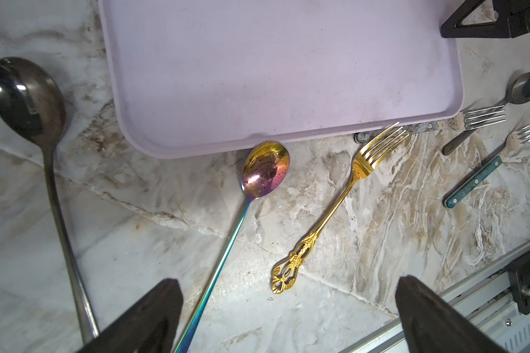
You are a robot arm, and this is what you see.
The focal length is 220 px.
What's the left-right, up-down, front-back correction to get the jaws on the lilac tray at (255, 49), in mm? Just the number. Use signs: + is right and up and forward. (-33, 81, 170)
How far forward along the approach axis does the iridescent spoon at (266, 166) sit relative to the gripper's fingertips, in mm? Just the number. 105
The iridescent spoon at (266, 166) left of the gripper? Yep.
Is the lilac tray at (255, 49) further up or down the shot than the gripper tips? Up.
